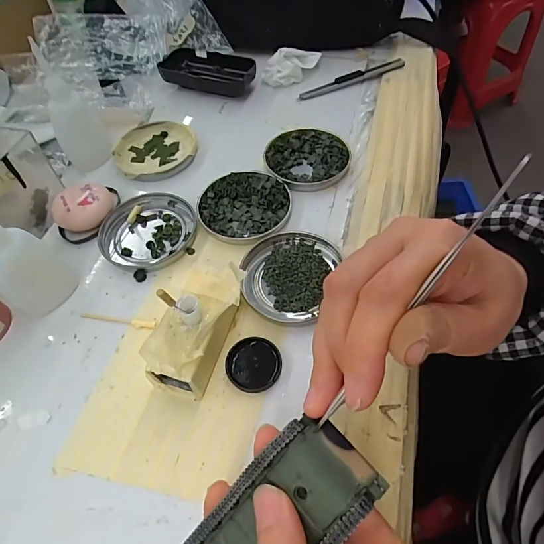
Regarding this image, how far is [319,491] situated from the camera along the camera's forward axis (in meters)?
0.152

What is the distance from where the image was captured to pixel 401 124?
0.384 meters

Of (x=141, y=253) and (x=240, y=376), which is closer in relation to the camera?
(x=240, y=376)

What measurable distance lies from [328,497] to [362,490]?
1.4cm

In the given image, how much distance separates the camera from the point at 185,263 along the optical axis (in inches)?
12.07

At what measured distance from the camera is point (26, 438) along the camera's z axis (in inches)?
9.38

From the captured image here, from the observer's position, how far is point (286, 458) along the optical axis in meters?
0.159

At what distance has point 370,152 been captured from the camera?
361mm

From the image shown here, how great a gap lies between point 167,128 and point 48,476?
322mm

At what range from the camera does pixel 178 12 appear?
491mm

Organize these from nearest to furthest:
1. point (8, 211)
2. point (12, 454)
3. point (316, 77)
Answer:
point (12, 454)
point (8, 211)
point (316, 77)

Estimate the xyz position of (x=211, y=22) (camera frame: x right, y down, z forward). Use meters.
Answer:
(-0.075, -0.307, 0.472)

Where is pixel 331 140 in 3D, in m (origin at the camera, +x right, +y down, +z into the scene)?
(0.057, -0.125, 0.367)

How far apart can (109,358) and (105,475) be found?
0.241ft

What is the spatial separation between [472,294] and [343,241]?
0.494 ft

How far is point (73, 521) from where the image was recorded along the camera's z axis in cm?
21.2

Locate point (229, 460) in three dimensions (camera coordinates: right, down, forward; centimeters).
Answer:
(-2.5, 11.0, 22.5)

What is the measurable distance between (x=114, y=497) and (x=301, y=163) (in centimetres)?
29.7

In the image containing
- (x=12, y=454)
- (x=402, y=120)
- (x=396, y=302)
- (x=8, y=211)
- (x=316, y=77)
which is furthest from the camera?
(x=316, y=77)

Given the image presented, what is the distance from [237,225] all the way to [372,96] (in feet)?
0.758

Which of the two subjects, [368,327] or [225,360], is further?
[225,360]

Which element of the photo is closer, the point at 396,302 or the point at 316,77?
the point at 396,302

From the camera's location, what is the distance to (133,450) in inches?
9.03
